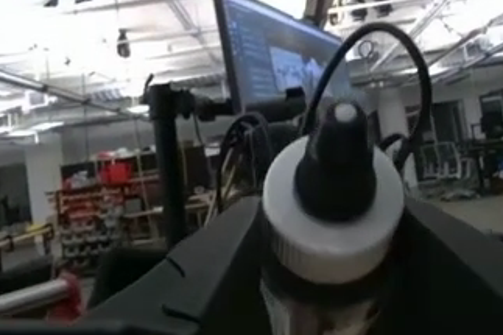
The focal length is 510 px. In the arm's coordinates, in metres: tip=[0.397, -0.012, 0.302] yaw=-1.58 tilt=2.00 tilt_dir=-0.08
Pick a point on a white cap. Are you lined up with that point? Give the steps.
White cap: at (330, 248)
Going straight down, the gripper lands at: (344, 295)
Offset right in the picture: about -0.002 m
Offset up in the picture: about -0.012 m (measured in the arm's xy plane; from this camera angle, the point appears above the landing spot)
Picture right, in the arm's axes = (cos(yaw), sin(yaw)) = (cos(-1.58), sin(-1.58)) = (-0.009, -1.000)
Picture up, in the arm's axes = (-sin(yaw), cos(yaw)) = (1.000, -0.009)
Move = offset right * picture right + offset up * picture up = -0.002 * (-0.009, -1.000) + (-0.012) * (1.000, -0.009) = (-0.012, 0.002) m
Target = tip + move = (0.397, -0.012) + (-0.012, 0.002) = (0.385, -0.010) m
Length of the move = sqrt((-0.012)^2 + 0.002^2) = 0.012 m
Lined up (within 0.02 m)? 0.012 < 0.02, so yes
